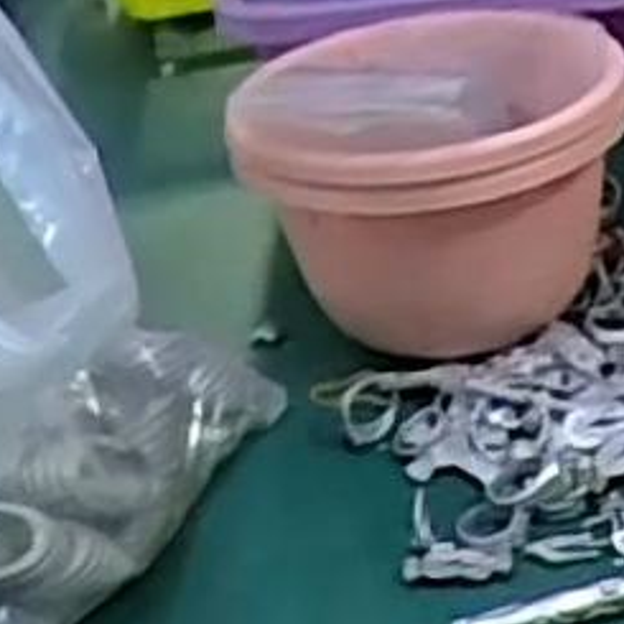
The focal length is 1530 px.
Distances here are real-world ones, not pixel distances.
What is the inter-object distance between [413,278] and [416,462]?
6.8cm

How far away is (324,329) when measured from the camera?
617mm

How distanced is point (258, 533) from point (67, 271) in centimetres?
18.0

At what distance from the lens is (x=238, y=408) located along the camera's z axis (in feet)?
1.851

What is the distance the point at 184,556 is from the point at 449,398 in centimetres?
11.0

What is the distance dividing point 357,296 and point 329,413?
4.6cm

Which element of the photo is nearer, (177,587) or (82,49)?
(177,587)

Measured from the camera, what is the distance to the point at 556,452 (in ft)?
1.703

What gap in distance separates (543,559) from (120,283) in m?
0.181

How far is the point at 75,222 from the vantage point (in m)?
0.389

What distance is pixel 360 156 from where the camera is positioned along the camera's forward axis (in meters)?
0.519

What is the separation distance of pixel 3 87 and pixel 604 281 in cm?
27.6

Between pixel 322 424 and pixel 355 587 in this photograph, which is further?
pixel 322 424

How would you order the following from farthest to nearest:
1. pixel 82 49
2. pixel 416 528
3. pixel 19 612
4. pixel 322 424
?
pixel 82 49 → pixel 322 424 → pixel 416 528 → pixel 19 612

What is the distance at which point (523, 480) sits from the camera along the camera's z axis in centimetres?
50.9

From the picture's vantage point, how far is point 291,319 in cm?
63.2

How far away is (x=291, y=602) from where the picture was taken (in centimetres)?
50.1

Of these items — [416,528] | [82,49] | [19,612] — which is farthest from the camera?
[82,49]

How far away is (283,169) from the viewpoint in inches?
21.25

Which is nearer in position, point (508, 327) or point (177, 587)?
point (177, 587)

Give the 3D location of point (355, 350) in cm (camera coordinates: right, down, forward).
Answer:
(1.7, 1.5, 59.9)

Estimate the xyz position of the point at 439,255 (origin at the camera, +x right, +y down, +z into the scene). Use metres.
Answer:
(0.045, -0.020, 0.546)

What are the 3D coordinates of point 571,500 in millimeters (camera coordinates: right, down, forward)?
(86, 62, 499)
